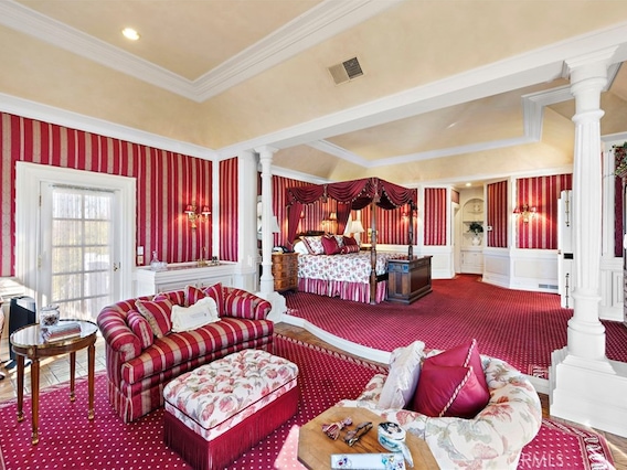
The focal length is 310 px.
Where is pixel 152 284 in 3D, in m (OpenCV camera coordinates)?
(-2.21, 0.68, 4.27)

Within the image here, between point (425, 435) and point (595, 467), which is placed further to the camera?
point (595, 467)

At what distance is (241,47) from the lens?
11.4 ft

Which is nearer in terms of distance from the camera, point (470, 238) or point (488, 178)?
point (488, 178)

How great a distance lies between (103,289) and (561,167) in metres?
9.02

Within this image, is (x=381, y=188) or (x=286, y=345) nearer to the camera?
(x=286, y=345)

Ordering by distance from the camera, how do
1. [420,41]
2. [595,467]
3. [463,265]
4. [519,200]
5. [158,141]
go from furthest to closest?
[463,265]
[519,200]
[158,141]
[420,41]
[595,467]

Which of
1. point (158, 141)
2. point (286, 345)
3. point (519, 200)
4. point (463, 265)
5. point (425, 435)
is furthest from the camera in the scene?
point (463, 265)

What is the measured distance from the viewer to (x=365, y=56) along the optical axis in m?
3.12

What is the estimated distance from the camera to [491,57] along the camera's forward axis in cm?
270

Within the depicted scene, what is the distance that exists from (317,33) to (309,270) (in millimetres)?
4504

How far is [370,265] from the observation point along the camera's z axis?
579 cm

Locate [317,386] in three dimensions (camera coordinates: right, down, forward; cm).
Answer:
(4, 140, 282)

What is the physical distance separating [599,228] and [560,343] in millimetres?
2030

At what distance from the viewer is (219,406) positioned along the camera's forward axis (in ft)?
6.09

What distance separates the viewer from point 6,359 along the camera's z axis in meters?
3.39

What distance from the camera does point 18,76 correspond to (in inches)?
130

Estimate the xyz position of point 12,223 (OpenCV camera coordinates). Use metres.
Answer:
(-3.41, -0.13, 3.53)

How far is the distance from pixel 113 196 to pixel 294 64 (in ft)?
10.1

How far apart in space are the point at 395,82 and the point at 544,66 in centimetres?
128

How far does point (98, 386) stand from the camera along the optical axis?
2.87 meters

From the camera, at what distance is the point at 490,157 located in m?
7.14

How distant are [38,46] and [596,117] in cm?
520
